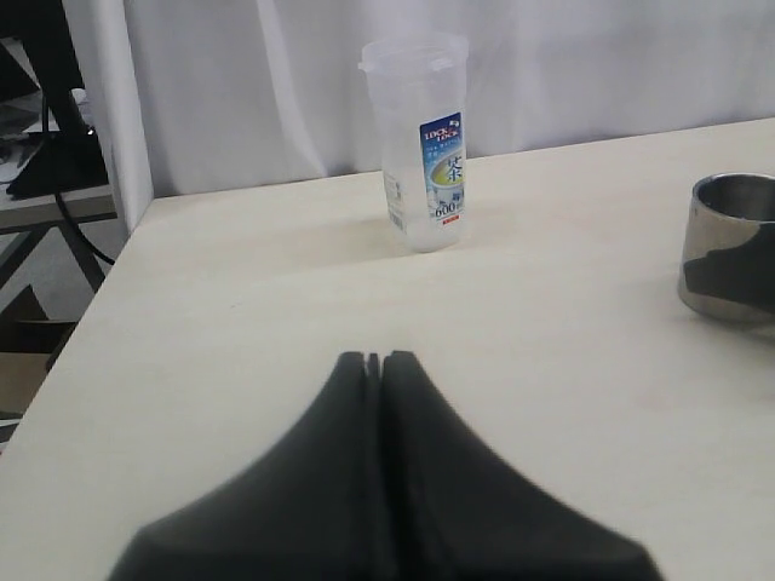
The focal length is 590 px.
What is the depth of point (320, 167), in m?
0.678
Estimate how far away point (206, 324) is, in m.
0.472
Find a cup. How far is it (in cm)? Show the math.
Location: (733, 206)
Edges: (726, 174), (726, 321)
Size in pixels = 321 - 174 = 147 px
Physical size ≈ 10.1 cm
Depth = focal length · physical size / size in pixels = 590 · 10.1 / 147 = 40.5 cm
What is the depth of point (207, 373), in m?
0.423
